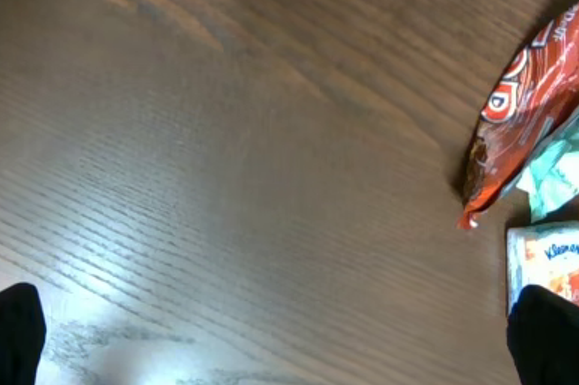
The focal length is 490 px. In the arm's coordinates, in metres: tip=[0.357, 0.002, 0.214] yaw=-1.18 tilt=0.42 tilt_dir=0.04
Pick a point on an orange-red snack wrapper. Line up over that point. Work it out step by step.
Orange-red snack wrapper: pixel (549, 80)
Going straight down, the gripper lands at: (221, 169)
Offset right in the image: about 0.208 m
Offset up in the image: about 0.060 m
Image right, in the arm's axes = (cos(yaw), sin(yaw)) = (cos(-1.18), sin(-1.18)) = (0.381, -0.925)
Image up, in the arm's axes = (-sin(yaw), cos(yaw)) = (0.925, 0.381)
Move = offset right * image right + offset up * image up = 0.208 * (0.381, -0.925) + 0.060 * (0.925, 0.381) = (0.135, -0.170) m
Goal = tip + move = (0.357, 0.002) + (0.135, -0.170) = (0.492, -0.168) m
Length of the move = sqrt(0.135^2 + (-0.170)^2) = 0.217 m
Lined up to begin with (within 0.02 m)? 0.217 >= 0.02, so no
